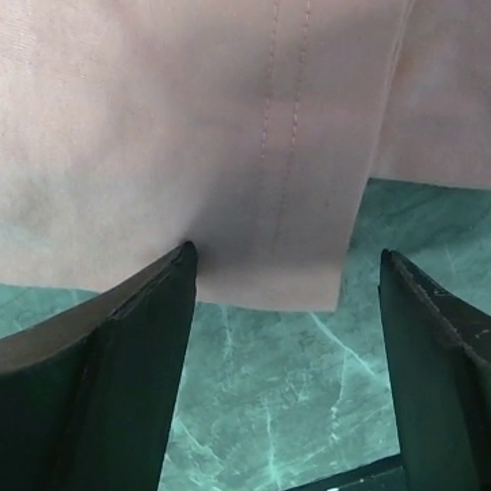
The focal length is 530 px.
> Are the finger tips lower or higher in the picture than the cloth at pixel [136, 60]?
lower
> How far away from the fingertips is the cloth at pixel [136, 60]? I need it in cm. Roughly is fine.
7
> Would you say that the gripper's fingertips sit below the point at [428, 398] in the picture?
no
